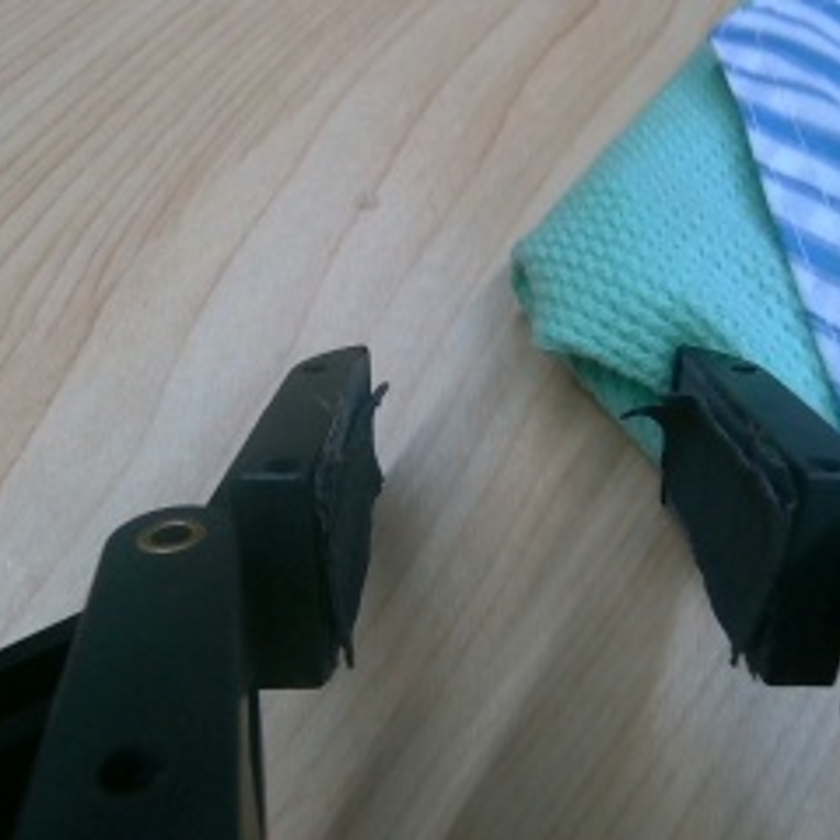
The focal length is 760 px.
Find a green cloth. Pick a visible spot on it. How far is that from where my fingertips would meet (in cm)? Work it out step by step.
Where the fingertips would meet: at (537, 434), depth ≈ 11.2 cm
Green cloth: at (652, 264), depth ≈ 9.9 cm
Ahead = object depth - fingertip depth = 9.9 - 11.2 = -1.3 cm
Right of the fingertips ≈ 1.4 cm
Down from the fingertips ≈ -2.2 cm
Distance = √(ahead² + right² + down²) = √((-1.3)² + 1.4² + (-2.2)²) = 2.9 cm
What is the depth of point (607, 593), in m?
0.106
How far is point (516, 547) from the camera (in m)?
0.109
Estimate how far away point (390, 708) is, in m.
0.099
